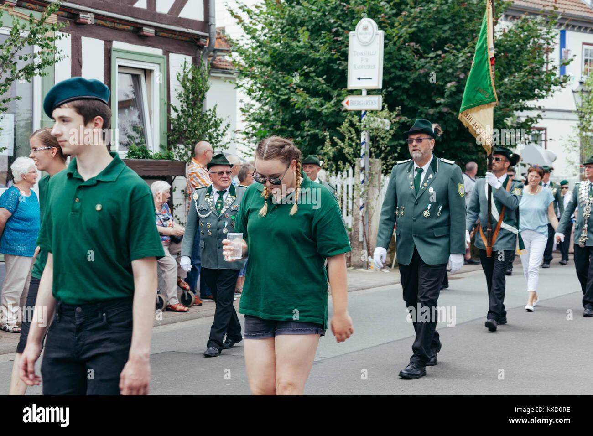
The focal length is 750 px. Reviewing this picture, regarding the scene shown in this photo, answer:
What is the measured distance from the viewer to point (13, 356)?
7379mm

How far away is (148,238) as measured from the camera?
125 inches

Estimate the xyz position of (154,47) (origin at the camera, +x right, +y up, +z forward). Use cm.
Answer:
(-259, 311, 1370)

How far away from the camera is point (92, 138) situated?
320cm

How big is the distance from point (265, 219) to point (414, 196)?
10.1ft

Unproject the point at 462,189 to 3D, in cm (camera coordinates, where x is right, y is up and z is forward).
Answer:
(150, 25, 678)

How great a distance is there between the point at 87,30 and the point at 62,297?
10.1m

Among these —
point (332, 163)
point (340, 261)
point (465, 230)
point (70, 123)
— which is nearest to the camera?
point (70, 123)

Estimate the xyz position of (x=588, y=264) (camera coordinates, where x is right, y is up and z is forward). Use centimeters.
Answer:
(405, -65, 1040)

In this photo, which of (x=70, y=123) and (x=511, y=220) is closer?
(x=70, y=123)

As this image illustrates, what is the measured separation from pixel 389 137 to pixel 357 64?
162 centimetres

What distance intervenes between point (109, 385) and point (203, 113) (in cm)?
1130

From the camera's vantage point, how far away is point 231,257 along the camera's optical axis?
412cm

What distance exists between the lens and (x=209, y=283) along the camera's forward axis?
25.2ft

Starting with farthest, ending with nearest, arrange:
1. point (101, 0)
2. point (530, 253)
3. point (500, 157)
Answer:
1. point (101, 0)
2. point (530, 253)
3. point (500, 157)

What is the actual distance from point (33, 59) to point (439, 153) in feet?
32.5

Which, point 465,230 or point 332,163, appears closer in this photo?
point 465,230

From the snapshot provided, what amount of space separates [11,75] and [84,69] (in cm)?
307

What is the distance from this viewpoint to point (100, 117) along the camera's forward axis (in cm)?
320

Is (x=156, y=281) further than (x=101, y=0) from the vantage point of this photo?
No

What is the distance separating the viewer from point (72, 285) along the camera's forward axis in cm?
315

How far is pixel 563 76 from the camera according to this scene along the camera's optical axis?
1841 centimetres

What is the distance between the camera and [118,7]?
1288 centimetres
